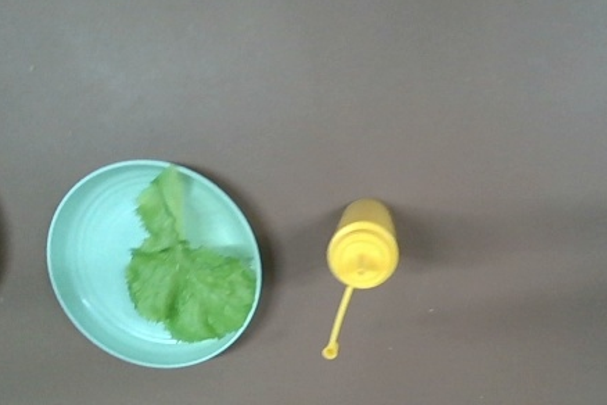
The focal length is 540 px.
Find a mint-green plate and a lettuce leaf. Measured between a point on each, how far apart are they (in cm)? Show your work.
Mint-green plate: pixel (94, 230), depth ≈ 50.6 cm
Lettuce leaf: pixel (190, 289), depth ≈ 50.9 cm
Gap across the image ≈ 10.6 cm
Depth gap = 50.9 - 50.6 = 0.3 cm
Total distance = √(gap across the image² + depth gap²) = √(10.6² + 0.3²) = 10.6 cm
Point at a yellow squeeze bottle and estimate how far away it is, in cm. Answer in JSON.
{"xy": [363, 250], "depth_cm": 36.1}
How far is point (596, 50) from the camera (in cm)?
46.0
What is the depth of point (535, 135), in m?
0.481
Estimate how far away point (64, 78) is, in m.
0.475
